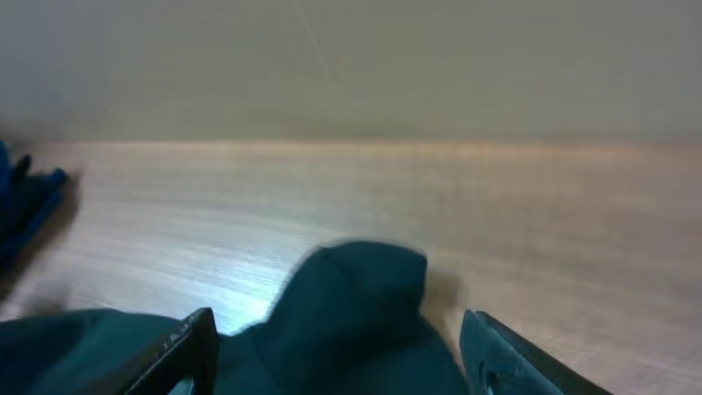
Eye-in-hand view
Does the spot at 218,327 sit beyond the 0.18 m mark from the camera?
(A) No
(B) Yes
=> (B)
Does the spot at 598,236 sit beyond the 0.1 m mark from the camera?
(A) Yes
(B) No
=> (A)
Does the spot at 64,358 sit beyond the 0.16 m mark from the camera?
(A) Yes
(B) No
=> (A)
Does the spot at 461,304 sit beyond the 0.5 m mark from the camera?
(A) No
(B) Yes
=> (A)
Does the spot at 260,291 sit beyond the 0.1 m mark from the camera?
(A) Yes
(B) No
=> (A)
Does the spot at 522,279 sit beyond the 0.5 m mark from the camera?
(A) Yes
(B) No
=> (B)
